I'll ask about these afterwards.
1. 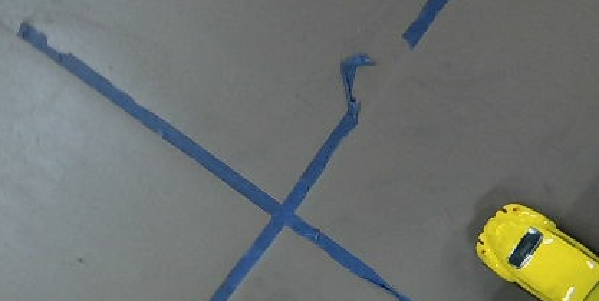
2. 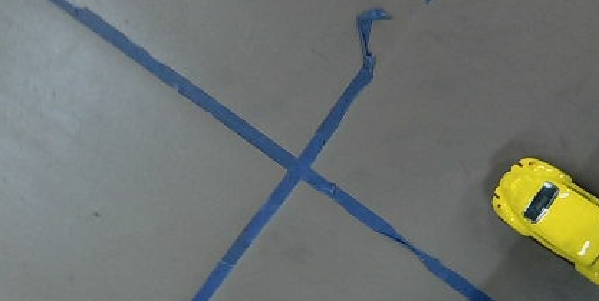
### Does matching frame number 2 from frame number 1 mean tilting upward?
No

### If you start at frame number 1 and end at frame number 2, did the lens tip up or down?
Down

